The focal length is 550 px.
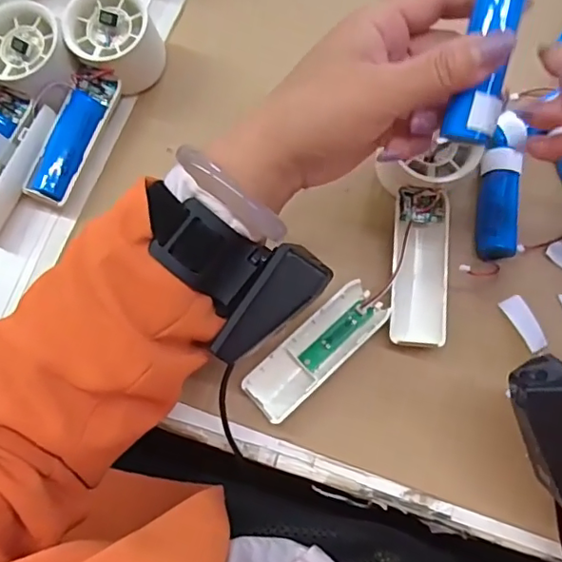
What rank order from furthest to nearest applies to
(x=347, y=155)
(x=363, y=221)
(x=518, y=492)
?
(x=363, y=221), (x=518, y=492), (x=347, y=155)

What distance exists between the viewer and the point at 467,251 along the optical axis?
36.1 centimetres

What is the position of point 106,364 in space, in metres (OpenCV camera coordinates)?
(-0.084, 0.040, 0.265)

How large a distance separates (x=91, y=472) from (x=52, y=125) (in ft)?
0.74

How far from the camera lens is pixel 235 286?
0.28 meters

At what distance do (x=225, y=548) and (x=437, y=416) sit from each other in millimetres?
146

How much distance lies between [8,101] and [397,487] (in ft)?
1.16

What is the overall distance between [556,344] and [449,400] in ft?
0.24

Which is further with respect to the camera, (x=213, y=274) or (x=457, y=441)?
(x=457, y=441)

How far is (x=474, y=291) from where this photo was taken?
1.165ft

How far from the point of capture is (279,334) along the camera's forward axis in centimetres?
33.7

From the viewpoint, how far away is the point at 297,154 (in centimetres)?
25.1

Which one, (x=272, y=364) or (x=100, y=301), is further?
(x=272, y=364)

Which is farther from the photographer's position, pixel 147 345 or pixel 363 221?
pixel 363 221

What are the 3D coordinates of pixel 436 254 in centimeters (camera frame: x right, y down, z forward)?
(9.7, -1.7, 34.3)

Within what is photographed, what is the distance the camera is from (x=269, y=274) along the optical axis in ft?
0.91

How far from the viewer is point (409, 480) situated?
0.34 metres

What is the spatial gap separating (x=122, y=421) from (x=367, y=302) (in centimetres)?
15.6

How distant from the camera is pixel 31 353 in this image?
10.37 inches

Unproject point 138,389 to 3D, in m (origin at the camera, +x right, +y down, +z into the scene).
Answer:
(-0.071, 0.053, 0.273)

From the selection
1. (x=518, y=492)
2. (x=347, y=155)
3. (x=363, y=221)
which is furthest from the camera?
(x=363, y=221)

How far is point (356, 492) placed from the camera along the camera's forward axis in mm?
329

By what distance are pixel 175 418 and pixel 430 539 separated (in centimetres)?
20.8
